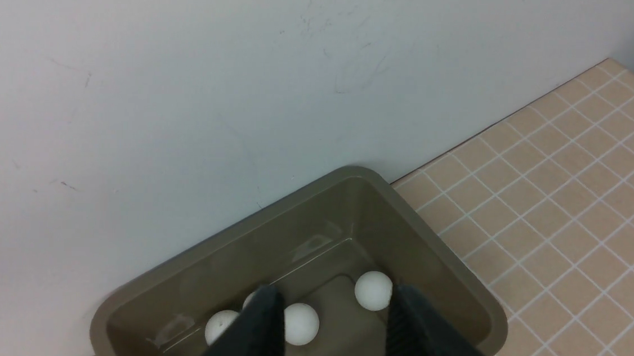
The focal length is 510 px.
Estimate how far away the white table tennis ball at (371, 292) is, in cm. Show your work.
True span ~ 3.9 cm
Endpoints: (368, 309), (377, 271)
Span in pixels = sqrt((377 - 368)**2 + (309 - 271)**2) = 39 px
Depth = focal length * true span / span in pixels = 510 * 3.9 / 39 = 51.0 cm
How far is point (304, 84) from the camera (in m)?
0.41
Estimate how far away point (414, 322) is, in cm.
9.5
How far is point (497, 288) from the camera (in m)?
0.56
